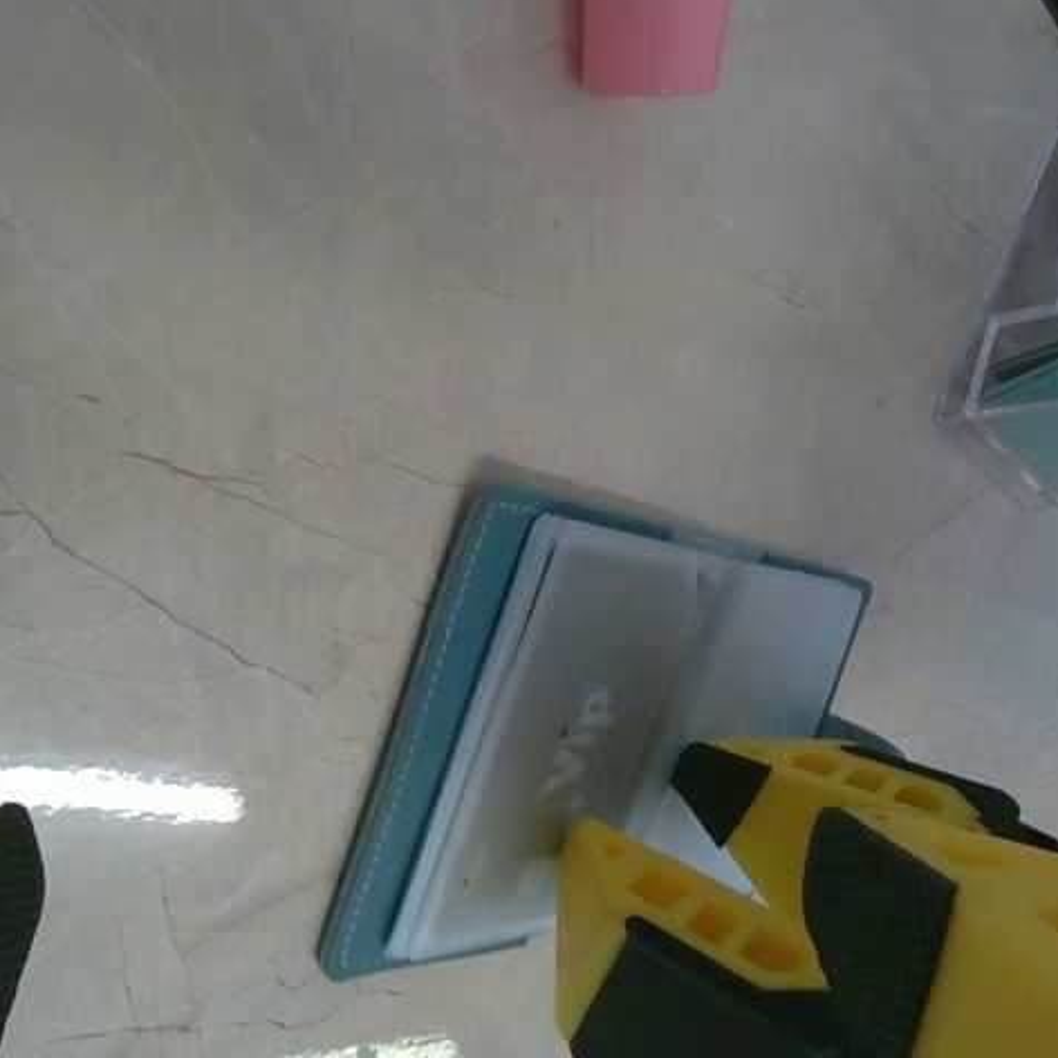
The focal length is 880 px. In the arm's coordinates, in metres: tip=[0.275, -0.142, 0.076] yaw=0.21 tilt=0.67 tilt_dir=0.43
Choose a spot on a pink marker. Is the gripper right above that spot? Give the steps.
Pink marker: at (655, 36)
Going straight down, the gripper lands at: (186, 654)
Error right in the image ~ 0.075 m
Error up in the image ~ 0.091 m
Image right, in the arm's axes = (cos(yaw), sin(yaw)) = (cos(0.21), sin(0.21)) = (0.978, 0.208)
Image up, in the arm's axes = (-sin(yaw), cos(yaw)) = (-0.208, 0.978)
Move = error right * image right + error up * image up = 0.075 * (0.978, 0.208) + 0.091 * (-0.208, 0.978) = (0.054, 0.105) m
Target = tip + move = (0.275, -0.142) + (0.054, 0.105) = (0.329, -0.037) m
Length of the move = sqrt(0.054**2 + 0.105**2) = 0.118 m
Lined up (within 0.02 m)? 0.118 >= 0.02, so no
